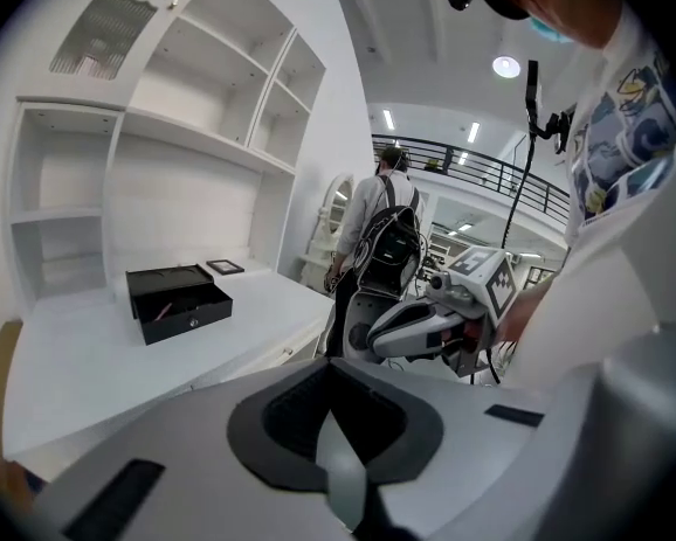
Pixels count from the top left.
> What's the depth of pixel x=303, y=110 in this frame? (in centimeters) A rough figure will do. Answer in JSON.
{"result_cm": 65}
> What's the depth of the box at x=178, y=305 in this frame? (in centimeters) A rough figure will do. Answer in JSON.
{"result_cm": 39}
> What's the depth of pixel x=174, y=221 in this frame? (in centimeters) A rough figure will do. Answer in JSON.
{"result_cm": 54}
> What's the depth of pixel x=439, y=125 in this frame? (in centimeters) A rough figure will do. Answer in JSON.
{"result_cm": 327}
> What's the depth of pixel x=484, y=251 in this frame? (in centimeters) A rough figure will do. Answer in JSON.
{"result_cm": 19}
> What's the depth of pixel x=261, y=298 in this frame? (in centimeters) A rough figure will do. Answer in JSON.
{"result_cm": 60}
